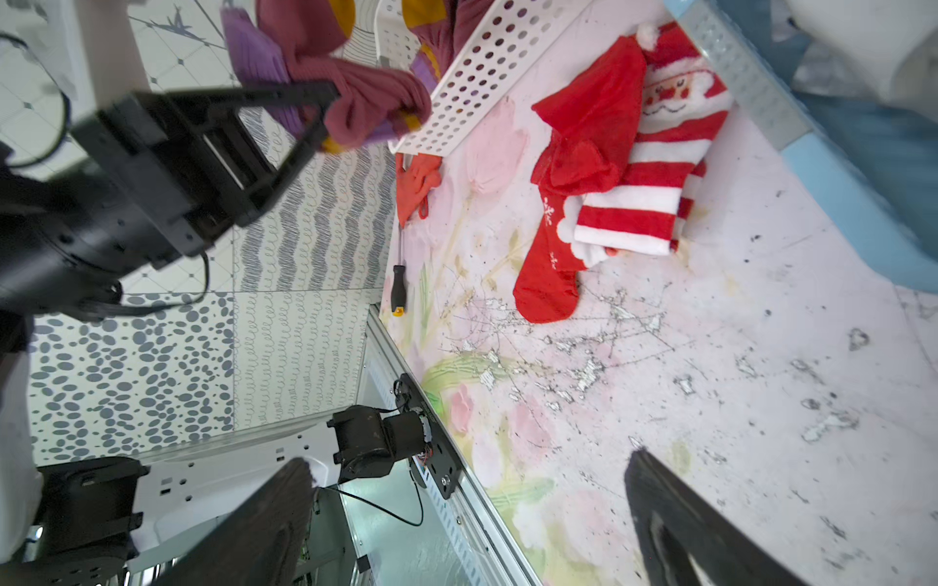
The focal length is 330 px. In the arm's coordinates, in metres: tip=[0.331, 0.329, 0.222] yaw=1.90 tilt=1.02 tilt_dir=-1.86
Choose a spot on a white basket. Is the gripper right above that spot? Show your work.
White basket: at (519, 27)
Going straight down, the gripper lands at: (714, 380)
Gap right in the picture ≈ -0.117 m
Gap up in the picture ≈ 0.274 m
Picture right, in the arm's axes = (cos(yaw), sin(yaw)) = (cos(1.90), sin(1.90)) = (-0.323, 0.946)
Picture up, in the arm's axes = (-sin(yaw), cos(yaw)) = (-0.946, -0.323)
Move = gap right × picture right + gap up × picture up = -0.117 × (-0.323, 0.946) + 0.274 × (-0.946, -0.323) = (-0.221, -0.199) m
Goal = tip + move = (0.331, 0.329) + (-0.221, -0.199) = (0.110, 0.130) m
Length of the move = √((-0.221)² + (-0.199)²) = 0.297 m
Lined up (within 0.02 m)? 0.297 ≥ 0.02, so no
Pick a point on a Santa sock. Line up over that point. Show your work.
Santa sock: at (627, 218)
Going straight down, the gripper lands at: (714, 380)
Gap right in the picture ≈ -0.037 m
Gap up in the picture ≈ 0.104 m
Picture right, in the arm's axes = (cos(yaw), sin(yaw)) = (cos(1.90), sin(1.90)) = (-0.323, 0.946)
Picture up, in the arm's axes = (-sin(yaw), cos(yaw)) = (-0.946, -0.323)
Move = gap right × picture right + gap up × picture up = -0.037 × (-0.323, 0.946) + 0.104 × (-0.946, -0.323) = (-0.086, -0.069) m
Goal = tip + move = (0.331, 0.329) + (-0.086, -0.069) = (0.245, 0.260) m
Length of the move = √((-0.086)² + (-0.069)²) = 0.110 m
Lined up before moving (within 0.02 m)? 0.110 ≥ 0.02, so no
